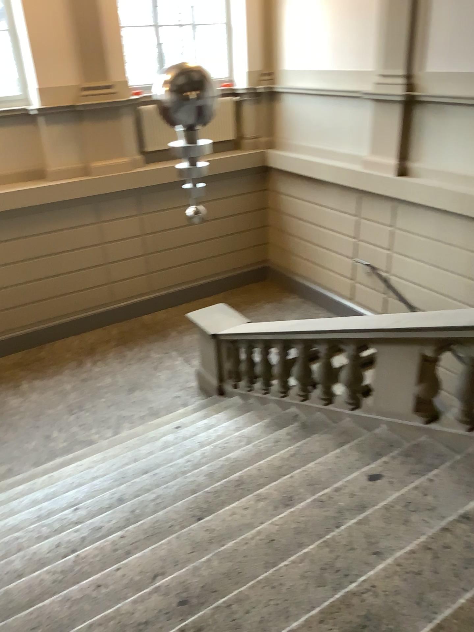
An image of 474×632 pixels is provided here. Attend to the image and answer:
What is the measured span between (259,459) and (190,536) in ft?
3.04

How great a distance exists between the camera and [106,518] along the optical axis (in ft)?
11.1

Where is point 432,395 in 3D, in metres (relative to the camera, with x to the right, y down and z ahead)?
(1.22, 0.54, 3.27)

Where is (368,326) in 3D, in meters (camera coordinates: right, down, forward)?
(0.87, 0.11, 3.45)

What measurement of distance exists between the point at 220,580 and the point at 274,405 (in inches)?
97.9

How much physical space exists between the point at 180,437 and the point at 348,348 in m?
1.75

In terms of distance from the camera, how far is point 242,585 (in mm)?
2322

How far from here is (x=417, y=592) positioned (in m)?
2.02

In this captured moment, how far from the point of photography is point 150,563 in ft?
8.93

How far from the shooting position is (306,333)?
3.90 meters

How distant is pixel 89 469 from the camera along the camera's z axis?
4438 mm

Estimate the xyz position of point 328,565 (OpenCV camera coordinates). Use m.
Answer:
(0.41, 1.12, 2.30)

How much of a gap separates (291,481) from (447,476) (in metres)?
0.91

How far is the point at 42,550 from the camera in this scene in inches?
125

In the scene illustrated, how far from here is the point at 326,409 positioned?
167 inches

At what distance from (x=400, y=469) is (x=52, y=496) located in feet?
8.55

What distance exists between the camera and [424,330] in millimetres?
3100
